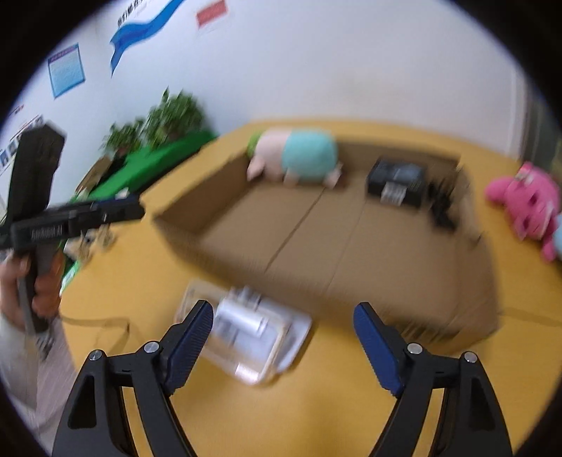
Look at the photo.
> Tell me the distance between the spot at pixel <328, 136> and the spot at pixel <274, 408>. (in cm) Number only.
41.6
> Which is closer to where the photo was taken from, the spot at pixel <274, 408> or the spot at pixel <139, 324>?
spot at pixel <274, 408>
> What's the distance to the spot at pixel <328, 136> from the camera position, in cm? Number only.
35.8
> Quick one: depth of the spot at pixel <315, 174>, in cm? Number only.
38.7
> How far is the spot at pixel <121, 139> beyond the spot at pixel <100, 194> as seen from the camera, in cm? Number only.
60.5
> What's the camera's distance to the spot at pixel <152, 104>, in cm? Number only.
123.3
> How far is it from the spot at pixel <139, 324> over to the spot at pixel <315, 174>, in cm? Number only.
39.7
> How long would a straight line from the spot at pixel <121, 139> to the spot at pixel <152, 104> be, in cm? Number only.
57.1
